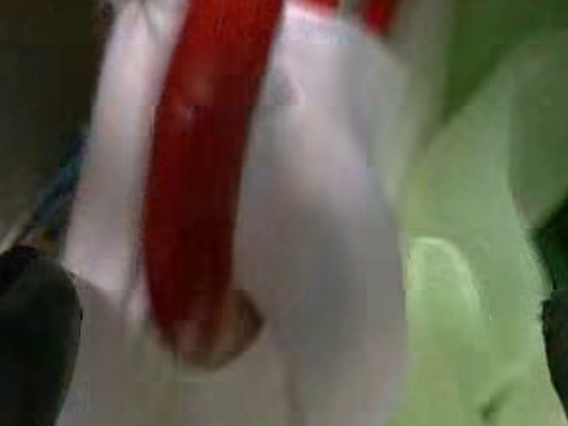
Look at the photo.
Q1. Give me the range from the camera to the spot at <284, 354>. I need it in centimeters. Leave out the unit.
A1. 9.7

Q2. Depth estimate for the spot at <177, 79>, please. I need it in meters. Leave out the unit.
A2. 0.096

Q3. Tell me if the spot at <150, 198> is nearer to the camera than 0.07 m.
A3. No

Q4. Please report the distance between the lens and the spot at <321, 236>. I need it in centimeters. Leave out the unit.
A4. 9.5

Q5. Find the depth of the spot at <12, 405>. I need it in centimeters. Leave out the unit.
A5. 7.9

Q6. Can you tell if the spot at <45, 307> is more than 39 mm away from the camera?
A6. Yes

